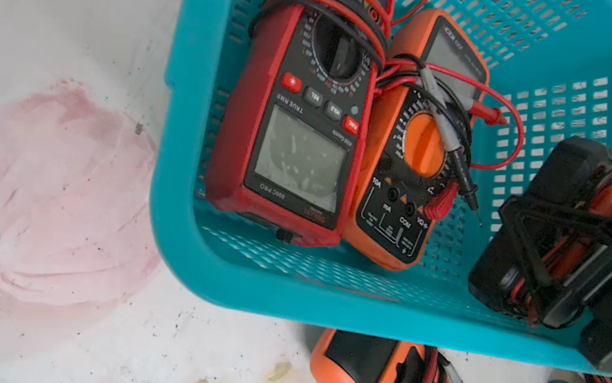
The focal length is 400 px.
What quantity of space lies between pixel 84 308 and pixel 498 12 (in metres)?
0.353

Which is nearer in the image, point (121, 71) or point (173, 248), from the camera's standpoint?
point (173, 248)

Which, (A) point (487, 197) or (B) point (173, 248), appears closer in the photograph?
(B) point (173, 248)

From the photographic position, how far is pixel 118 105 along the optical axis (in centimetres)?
21.6

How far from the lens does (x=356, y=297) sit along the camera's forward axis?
0.167 meters

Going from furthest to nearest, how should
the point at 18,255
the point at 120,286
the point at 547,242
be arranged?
the point at 547,242 → the point at 120,286 → the point at 18,255

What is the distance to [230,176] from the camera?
202 millimetres

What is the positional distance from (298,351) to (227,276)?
0.157 meters

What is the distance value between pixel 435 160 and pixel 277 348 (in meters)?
0.161

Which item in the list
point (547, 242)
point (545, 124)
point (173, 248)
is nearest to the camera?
point (173, 248)

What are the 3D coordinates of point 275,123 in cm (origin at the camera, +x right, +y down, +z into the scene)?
(-1.7, -3.3, 21.2)

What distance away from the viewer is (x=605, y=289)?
23.8cm

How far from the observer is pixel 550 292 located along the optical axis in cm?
24.8

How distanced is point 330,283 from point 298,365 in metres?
0.120

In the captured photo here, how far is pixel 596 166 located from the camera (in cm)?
26.7

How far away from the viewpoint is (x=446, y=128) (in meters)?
0.292

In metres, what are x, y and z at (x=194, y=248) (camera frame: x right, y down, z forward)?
(-0.037, 0.017, 0.128)

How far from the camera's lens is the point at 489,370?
1.289ft

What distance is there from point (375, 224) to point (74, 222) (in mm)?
180

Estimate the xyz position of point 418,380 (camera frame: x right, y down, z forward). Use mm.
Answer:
(69, 112, 265)

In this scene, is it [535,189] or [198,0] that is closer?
[198,0]

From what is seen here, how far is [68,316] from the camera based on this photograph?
191 millimetres

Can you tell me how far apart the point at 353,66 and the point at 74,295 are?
19.2 centimetres
